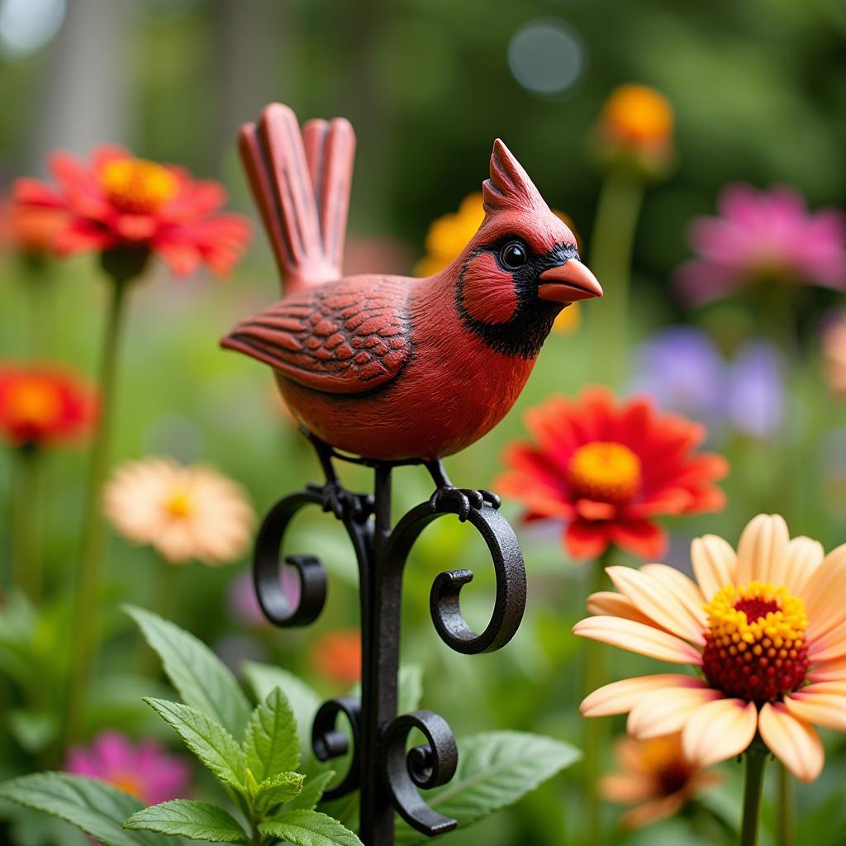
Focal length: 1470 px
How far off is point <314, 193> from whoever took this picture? around 60.4 cm
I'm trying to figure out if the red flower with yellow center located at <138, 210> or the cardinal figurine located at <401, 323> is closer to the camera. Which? the cardinal figurine
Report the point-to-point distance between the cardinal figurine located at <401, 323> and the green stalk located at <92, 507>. around 24.3 cm
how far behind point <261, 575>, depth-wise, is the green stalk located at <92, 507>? around 10.9 cm
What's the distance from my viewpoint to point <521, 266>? around 49.8 cm
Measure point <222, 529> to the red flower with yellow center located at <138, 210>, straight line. around 23.3 cm
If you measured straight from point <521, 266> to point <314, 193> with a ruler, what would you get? around 13.8 cm
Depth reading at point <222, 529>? around 83.8 cm
